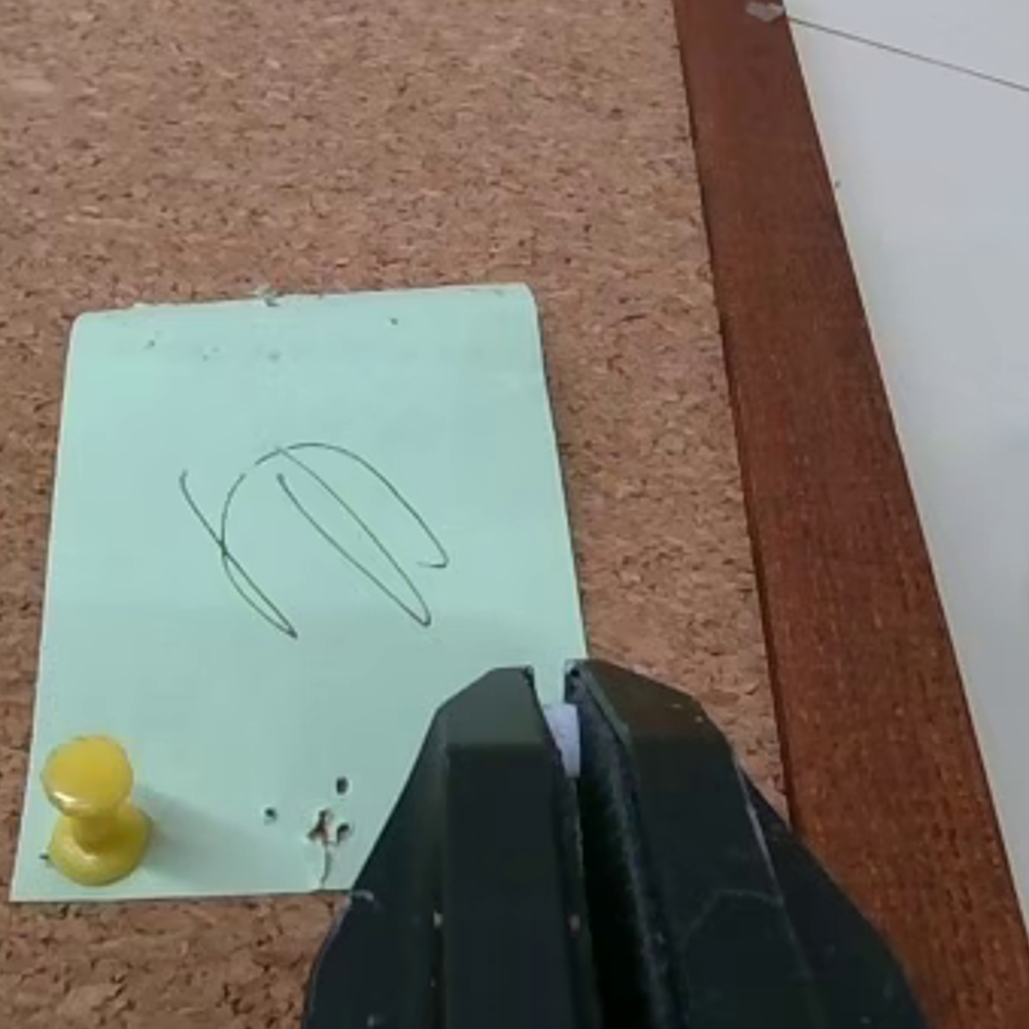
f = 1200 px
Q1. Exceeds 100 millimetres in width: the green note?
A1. no

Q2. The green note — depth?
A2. about 116 millimetres

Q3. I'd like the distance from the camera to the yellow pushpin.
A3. about 94 millimetres

